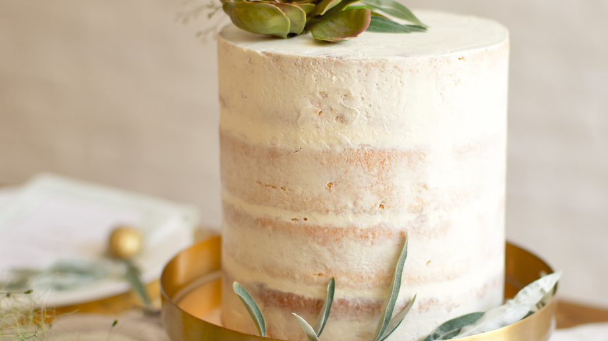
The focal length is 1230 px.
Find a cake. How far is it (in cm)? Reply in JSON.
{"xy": [363, 175], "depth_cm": 64.0}
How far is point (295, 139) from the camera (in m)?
0.64
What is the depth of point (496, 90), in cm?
67.2
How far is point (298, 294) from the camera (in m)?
0.66
